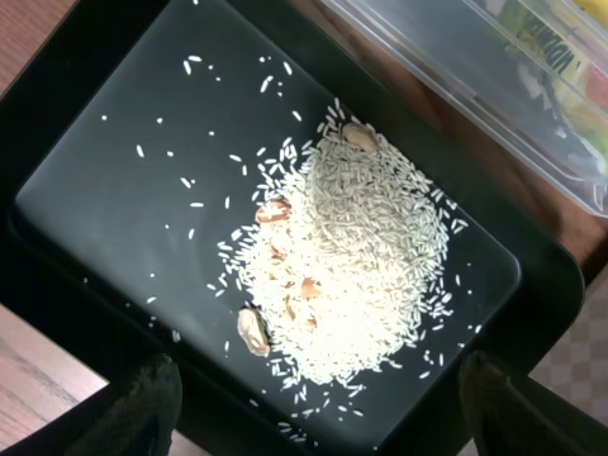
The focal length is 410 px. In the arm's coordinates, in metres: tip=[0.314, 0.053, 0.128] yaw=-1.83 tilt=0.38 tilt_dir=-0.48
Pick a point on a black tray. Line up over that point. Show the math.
Black tray: at (56, 232)
Going straight down, the gripper lands at: (294, 270)
Offset right in the image ≈ -0.128 m
Offset up in the image ≈ 0.020 m
Image right, in the arm's axes = (cos(yaw), sin(yaw)) = (cos(-1.83), sin(-1.83)) = (-0.256, -0.967)
Image up, in the arm's axes = (-sin(yaw), cos(yaw)) = (0.967, -0.256)
Move = offset right · image right + offset up · image up = -0.128 · (-0.256, -0.967) + 0.020 · (0.967, -0.256) = (0.052, 0.119) m
New position = tip + move = (0.314, 0.053) + (0.052, 0.119) = (0.366, 0.172) m
Length of the move = √(0.052² + 0.119²) = 0.130 m
Already lined up (within 0.02 m)? 0.130 ≥ 0.02, so no
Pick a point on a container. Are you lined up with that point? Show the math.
Container: at (599, 120)
Going straight down, the gripper lands at: (294, 270)
Offset right in the image ≈ 0.136 m
Offset up in the image ≈ 0.076 m
Image right, in the arm's axes = (cos(yaw), sin(yaw)) = (cos(-1.83), sin(-1.83)) = (-0.256, -0.967)
Image up, in the arm's axes = (-sin(yaw), cos(yaw)) = (0.967, -0.256)
Move = offset right · image right + offset up · image up = 0.136 · (-0.256, -0.967) + 0.076 · (0.967, -0.256) = (0.039, -0.151) m
New position = tip + move = (0.314, 0.053) + (0.039, -0.151) = (0.353, -0.098) m
Length of the move = √(0.039² + (-0.151)²) = 0.156 m
Lined up (within 0.02 m)? 0.156 ≥ 0.02, so no
